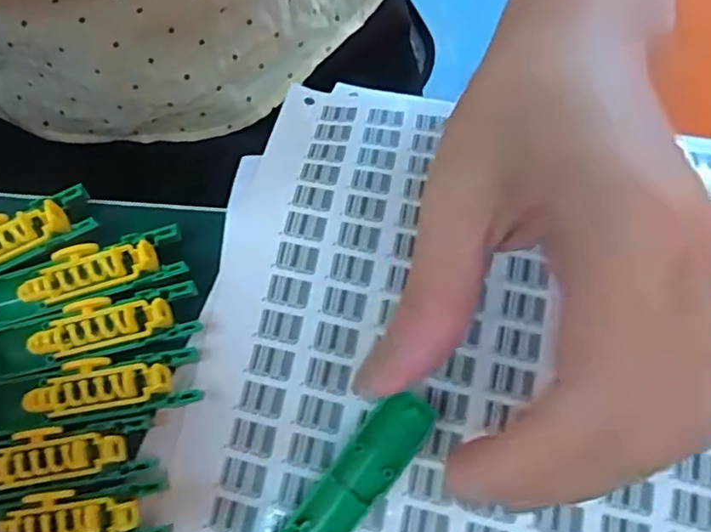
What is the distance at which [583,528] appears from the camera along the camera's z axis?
0.190m

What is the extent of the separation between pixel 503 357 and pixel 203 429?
105 mm

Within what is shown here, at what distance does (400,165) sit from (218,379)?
109mm

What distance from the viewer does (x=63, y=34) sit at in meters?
0.288

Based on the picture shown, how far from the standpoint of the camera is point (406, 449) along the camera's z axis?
182mm

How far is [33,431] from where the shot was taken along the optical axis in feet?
0.560

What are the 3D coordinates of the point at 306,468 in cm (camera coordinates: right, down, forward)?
(-1.7, 6.7, 18.4)

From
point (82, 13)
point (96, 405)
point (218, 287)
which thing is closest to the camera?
point (96, 405)

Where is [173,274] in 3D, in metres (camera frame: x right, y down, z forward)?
(-0.065, 0.003, 0.191)

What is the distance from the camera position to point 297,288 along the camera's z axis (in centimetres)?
20.2

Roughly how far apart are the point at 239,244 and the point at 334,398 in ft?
0.216

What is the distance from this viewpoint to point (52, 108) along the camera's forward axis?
341mm

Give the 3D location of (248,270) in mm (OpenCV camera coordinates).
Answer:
(-41, 2, 204)

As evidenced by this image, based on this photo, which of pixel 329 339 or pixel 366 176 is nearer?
pixel 329 339

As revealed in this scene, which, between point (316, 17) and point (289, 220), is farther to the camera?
point (316, 17)

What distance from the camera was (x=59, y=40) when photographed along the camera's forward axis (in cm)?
28.9

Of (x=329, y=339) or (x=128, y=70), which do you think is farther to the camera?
(x=128, y=70)

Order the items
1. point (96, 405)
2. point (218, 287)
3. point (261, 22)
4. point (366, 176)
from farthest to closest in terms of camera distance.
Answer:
1. point (261, 22)
2. point (366, 176)
3. point (218, 287)
4. point (96, 405)

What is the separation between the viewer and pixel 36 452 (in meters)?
0.168

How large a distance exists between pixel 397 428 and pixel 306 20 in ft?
0.890

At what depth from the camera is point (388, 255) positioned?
20.9 centimetres

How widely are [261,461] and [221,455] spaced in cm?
1.4

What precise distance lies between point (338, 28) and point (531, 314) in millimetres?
246
